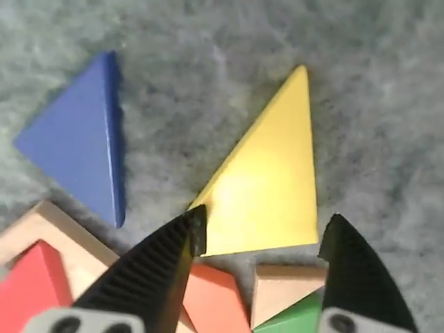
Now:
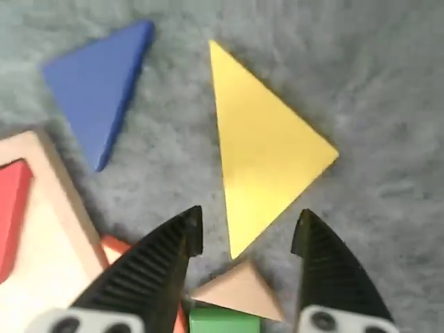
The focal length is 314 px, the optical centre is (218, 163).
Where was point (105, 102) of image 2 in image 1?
[97, 156]
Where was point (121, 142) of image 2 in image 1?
[131, 187]
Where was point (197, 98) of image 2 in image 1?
[195, 114]
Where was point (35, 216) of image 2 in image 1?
[77, 279]
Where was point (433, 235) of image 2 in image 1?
out of view
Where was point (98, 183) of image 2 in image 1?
[124, 230]
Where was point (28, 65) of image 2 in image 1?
[2, 143]
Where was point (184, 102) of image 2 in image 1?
[181, 123]
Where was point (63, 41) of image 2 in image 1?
[22, 106]
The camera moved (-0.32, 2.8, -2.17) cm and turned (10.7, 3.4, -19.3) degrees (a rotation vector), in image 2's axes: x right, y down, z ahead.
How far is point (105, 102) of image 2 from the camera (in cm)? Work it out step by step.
In image 1: (97, 156)
Lens distortion: small
With the camera's turn undone = (97, 156) rotated by (-10.7, -3.4, 19.3) degrees = (75, 170)
Parallax in y = 170 - 102 = 68 px
Pixels from centre = 170 - 163 = 7 px
Depth = (focal length × move down - pixels from centre × move ahead) / parallax = (314 × 2.8 - 7 × (-2.17)) / 68 = (879.2 - (-15.19)) / 68 = 894.39 / 68 = 13.2 cm
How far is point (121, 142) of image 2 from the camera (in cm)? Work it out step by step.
In image 1: (131, 187)
Lens distortion: small
With the camera's turn undone = (131, 187) rotated by (-10.7, -3.4, 19.3) degrees = (95, 212)
Parallax in y = 212 - 142 = 70 px
Pixels from centre = 212 - 163 = 49 px
Depth = (focal length × move down - pixels from centre × move ahead) / parallax = (314 × 2.8 - 49 × (-2.17)) / 70 = (879.2 - (-106.33)) / 70 = 985.53 / 70 = 14.1 cm
